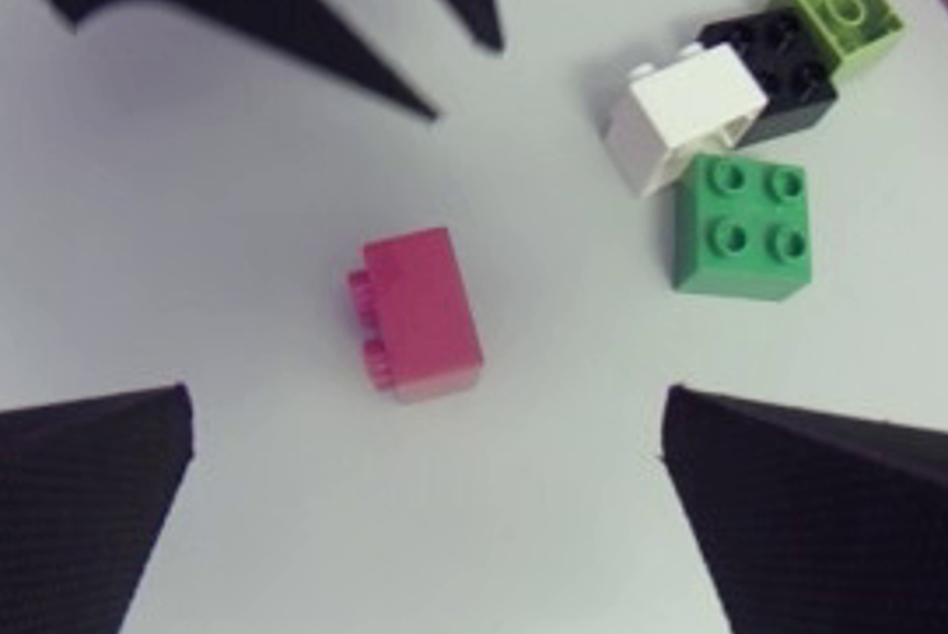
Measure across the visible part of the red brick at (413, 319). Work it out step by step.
Actual size ≈ 3.5 cm
Opposite edges: (392, 235), (432, 395)
Apparent size = √((432 − 392)² + (395 − 235)²) = 165 px
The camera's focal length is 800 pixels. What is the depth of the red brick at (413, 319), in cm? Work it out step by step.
Depth = focal length × actual size ÷ apparent size = 800 × 3.5 ÷ 165 = 17.0 cm
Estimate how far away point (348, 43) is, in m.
0.145
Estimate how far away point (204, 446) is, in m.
0.184
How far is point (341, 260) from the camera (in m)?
0.202
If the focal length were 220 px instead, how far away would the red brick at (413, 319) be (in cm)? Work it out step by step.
Depth = focal length × actual size ÷ apparent size = 220 × 3.5 ÷ 165 = 4.7 cm
